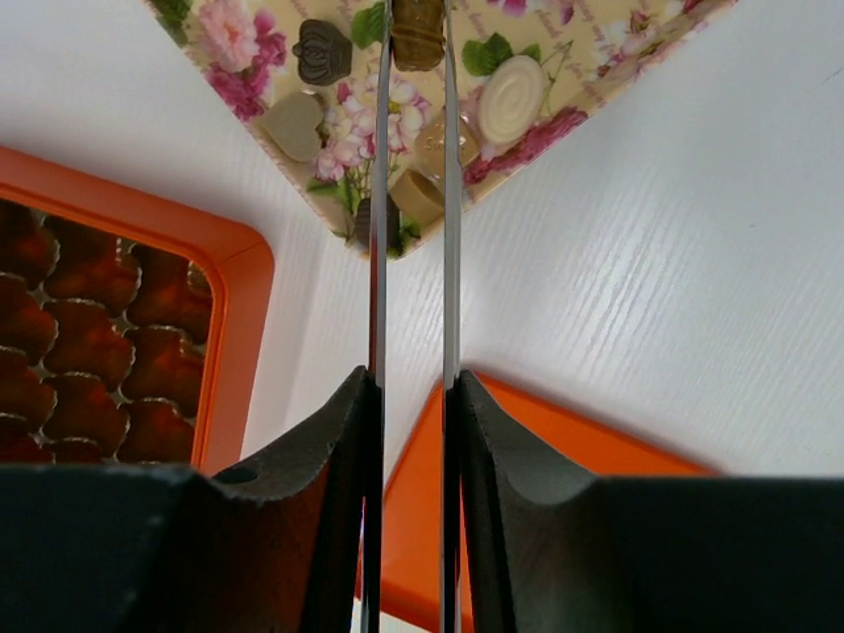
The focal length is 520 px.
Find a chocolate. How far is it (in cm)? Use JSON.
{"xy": [323, 49], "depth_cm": 21.7}
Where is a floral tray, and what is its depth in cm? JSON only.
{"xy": [594, 46], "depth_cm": 21.8}
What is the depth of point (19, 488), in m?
0.03
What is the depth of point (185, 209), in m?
0.26
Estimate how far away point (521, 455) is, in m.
0.08
